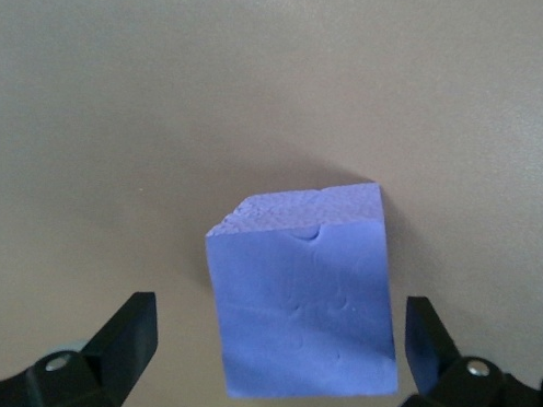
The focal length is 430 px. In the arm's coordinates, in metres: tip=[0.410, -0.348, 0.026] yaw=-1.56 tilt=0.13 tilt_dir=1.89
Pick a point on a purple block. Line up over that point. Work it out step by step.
Purple block: at (303, 300)
Spot straight below the gripper: (282, 317)
Error right in the image ≈ 0.013 m
Error up in the image ≈ 0.020 m
Image right, in the arm's axes = (cos(yaw), sin(yaw)) = (cos(-1.56), sin(-1.56)) = (0.011, -1.000)
Image up, in the arm's axes = (-sin(yaw), cos(yaw)) = (1.000, 0.011)
Move = error right × image right + error up × image up = 0.013 × (0.011, -1.000) + 0.020 × (1.000, 0.011) = (0.020, -0.013) m
New position = tip + move = (0.410, -0.348) + (0.020, -0.013) = (0.430, -0.361) m
Length of the move = √(0.020² + (-0.013)²) = 0.024 m
Lined up before the move (within 0.02 m)? 0.024 ≥ 0.02, so no
